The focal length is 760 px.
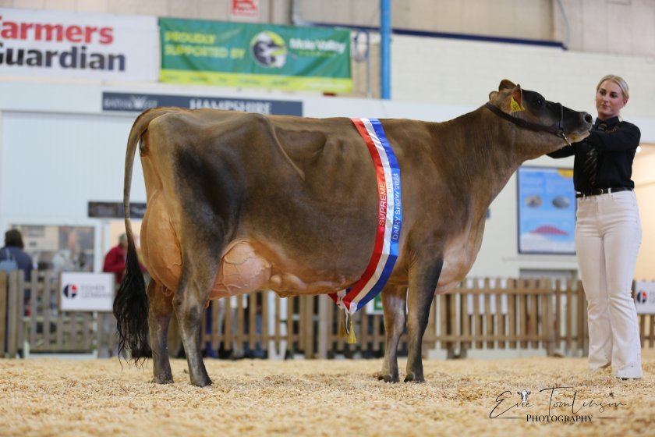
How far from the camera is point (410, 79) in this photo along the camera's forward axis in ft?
47.0

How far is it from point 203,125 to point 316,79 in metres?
7.68

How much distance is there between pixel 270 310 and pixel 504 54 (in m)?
7.37

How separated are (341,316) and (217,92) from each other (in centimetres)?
761

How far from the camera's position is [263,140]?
451cm

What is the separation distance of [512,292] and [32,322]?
624 centimetres

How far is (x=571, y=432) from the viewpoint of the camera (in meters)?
2.69

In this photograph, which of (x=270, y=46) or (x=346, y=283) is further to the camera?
(x=270, y=46)

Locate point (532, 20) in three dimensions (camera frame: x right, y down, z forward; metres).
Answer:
(4.30, -4.14, 15.85)

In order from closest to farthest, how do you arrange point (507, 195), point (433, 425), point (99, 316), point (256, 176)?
point (433, 425) < point (256, 176) < point (99, 316) < point (507, 195)

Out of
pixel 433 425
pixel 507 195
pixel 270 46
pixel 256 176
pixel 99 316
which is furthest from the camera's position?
pixel 507 195

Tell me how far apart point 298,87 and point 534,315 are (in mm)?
4960

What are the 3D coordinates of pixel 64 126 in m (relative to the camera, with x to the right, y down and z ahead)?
(-4.21, -1.48, 12.12)

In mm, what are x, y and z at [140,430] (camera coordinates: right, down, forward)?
(-693, 786, 2811)

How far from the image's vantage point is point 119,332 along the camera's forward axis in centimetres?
464

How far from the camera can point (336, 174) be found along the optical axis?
4613 millimetres

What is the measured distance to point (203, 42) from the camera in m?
11.7

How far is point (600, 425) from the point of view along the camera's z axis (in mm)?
2836

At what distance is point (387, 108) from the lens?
12664mm

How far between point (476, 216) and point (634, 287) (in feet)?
20.1

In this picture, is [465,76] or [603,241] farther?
[465,76]

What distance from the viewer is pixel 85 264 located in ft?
40.8

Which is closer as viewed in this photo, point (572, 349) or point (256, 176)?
point (256, 176)
